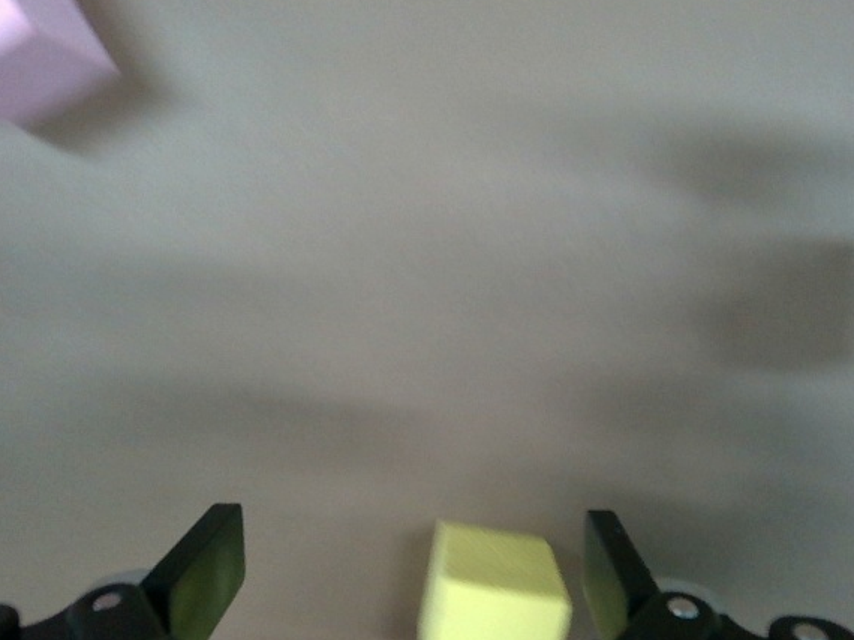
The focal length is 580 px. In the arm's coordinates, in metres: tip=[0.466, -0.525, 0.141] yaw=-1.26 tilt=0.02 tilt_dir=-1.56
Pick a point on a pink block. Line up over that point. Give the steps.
Pink block: at (38, 59)
Going straight down, the gripper lands at: (426, 411)
Offset right in the image ≈ -0.166 m
Offset up in the image ≈ 0.170 m
Image right, in the arm's axes = (cos(yaw), sin(yaw)) = (cos(-1.26), sin(-1.26)) = (0.306, -0.952)
Image up, in the arm's axes = (-sin(yaw), cos(yaw)) = (0.952, 0.306)
Move = offset right · image right + offset up · image up = -0.166 · (0.306, -0.952) + 0.170 · (0.952, 0.306) = (0.111, 0.210) m
Goal = tip + move = (0.466, -0.525) + (0.111, 0.210) = (0.577, -0.315) m
Length of the move = √(0.111² + 0.210²) = 0.238 m
Lined up before moving (within 0.02 m)? 0.238 ≥ 0.02, so no
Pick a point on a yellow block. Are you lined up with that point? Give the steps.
Yellow block: at (495, 616)
Going straight down, the gripper lands at: (426, 411)
Offset right in the image ≈ 0.030 m
Offset up in the image ≈ -0.080 m
Image right, in the arm's axes = (cos(yaw), sin(yaw)) = (cos(-1.26), sin(-1.26)) = (0.306, -0.952)
Image up, in the arm's axes = (-sin(yaw), cos(yaw)) = (0.952, 0.306)
Move = offset right · image right + offset up · image up = 0.030 · (0.306, -0.952) + (-0.080) · (0.952, 0.306) = (-0.067, -0.053) m
Goal = tip + move = (0.466, -0.525) + (-0.067, -0.053) = (0.399, -0.578) m
Length of the move = √((-0.067)² + (-0.053)²) = 0.085 m
Lined up (within 0.02 m)? 0.085 ≥ 0.02, so no
